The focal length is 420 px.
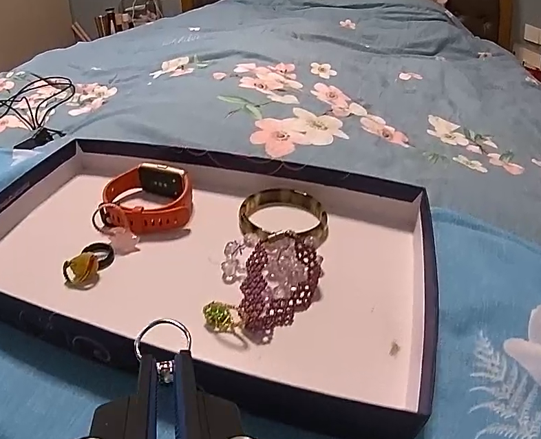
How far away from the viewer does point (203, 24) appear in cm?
148.7

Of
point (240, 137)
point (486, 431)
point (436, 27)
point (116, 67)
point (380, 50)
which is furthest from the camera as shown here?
point (436, 27)

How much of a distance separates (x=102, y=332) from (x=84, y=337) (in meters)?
0.016

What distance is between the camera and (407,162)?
1.818ft

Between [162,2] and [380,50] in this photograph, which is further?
[162,2]

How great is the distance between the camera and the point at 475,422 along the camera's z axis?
175 mm

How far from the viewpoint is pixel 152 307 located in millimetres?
226

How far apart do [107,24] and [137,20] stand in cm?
18.0

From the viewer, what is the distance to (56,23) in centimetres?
241.2

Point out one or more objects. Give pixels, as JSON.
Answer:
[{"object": "plain silver ring", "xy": [162, 336]}]

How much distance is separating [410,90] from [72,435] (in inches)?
38.30

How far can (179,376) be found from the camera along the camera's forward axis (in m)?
0.103

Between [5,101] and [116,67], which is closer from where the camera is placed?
[5,101]

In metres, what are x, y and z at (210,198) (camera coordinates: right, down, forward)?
(-0.045, -0.016, 0.322)

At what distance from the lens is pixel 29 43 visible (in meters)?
2.249

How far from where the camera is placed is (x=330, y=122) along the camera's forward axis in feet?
2.011

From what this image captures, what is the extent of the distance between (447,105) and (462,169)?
1.271 ft

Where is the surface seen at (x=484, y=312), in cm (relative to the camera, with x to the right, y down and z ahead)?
(13.7, 5.2, 23.5)
